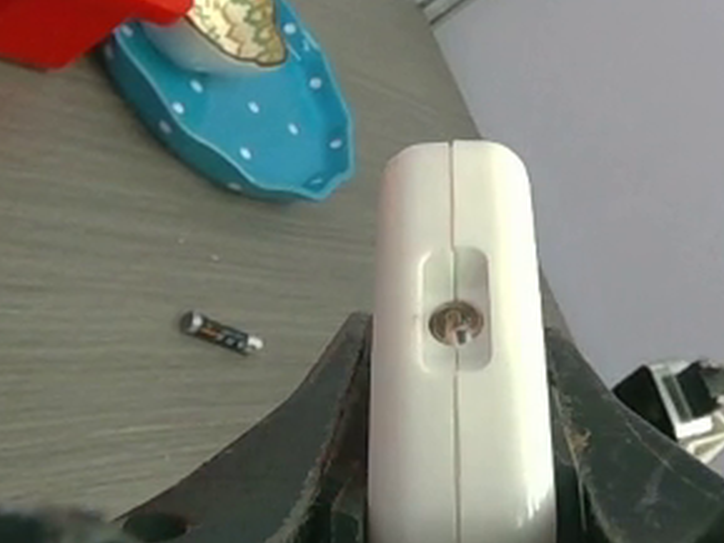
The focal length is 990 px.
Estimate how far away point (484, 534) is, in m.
0.081
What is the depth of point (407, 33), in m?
0.888
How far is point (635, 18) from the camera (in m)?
0.904
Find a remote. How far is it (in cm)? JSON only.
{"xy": [459, 211], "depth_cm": 10.0}
